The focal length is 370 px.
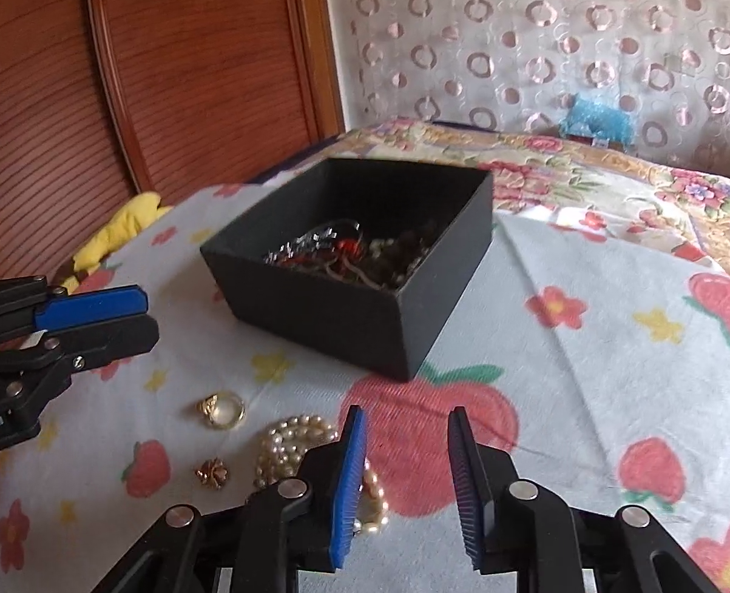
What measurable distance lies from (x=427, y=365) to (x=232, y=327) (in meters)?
0.126

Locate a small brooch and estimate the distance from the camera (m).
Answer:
[213,471], 0.148 m

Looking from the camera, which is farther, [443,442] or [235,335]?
[235,335]

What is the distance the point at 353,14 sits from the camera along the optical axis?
5.788 feet

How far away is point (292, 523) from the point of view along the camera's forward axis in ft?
0.224

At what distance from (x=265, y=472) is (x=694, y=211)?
3.894 ft

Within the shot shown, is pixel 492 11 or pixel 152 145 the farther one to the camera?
pixel 492 11

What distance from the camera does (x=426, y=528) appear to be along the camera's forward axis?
119 millimetres

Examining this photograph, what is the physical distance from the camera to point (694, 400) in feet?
0.412

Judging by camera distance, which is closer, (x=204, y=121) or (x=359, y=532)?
(x=359, y=532)

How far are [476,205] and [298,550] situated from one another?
178 millimetres

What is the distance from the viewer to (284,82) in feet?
3.696

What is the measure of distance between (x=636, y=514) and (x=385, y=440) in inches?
4.36

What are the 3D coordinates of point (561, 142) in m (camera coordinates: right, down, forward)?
(0.675, -0.563, 1.114)

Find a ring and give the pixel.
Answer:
(219, 410)

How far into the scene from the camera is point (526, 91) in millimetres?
1618

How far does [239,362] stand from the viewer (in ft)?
0.668

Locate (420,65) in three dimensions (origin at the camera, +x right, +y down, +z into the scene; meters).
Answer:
(0.272, -1.318, 1.817)

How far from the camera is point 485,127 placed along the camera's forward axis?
1868 mm
